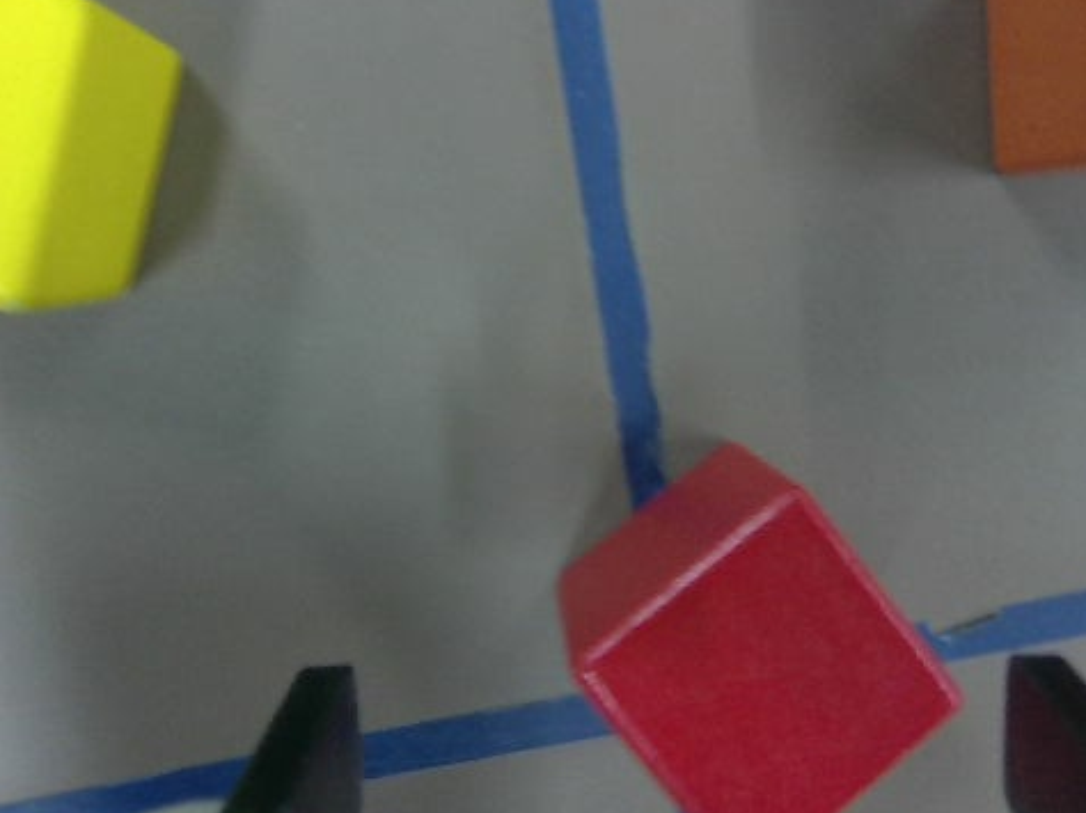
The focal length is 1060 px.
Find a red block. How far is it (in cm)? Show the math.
Location: (745, 653)
Endpoints: (635, 519), (858, 793)
Apparent size = √((858 - 635)² + (793 - 519)²) = 353 px
Physical size ≈ 6.2 cm
Depth = focal length × physical size / apparent size = 1060 × 6.2 / 353 = 18.6 cm
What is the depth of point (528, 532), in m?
0.219
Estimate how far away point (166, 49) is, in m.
0.196
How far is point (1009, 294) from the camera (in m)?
0.225
